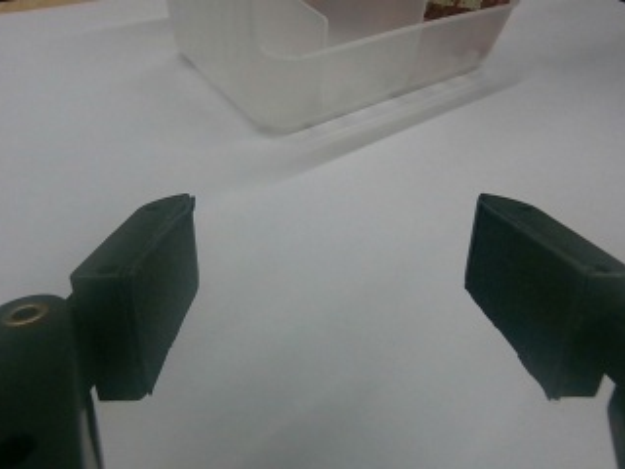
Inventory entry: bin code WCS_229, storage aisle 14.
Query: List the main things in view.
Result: translucent plastic bin, white surface, dark gripper fingers
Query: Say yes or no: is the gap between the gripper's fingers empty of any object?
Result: Yes
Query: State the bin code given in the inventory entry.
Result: The bin code is WCS_229.
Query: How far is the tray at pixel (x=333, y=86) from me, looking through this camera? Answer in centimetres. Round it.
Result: Close to 24 centimetres.
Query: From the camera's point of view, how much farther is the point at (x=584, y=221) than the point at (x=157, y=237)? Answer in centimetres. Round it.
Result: About 15 centimetres.
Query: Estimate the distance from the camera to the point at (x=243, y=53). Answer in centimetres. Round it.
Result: 23 centimetres from the camera.
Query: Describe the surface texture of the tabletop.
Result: smooth and plain white
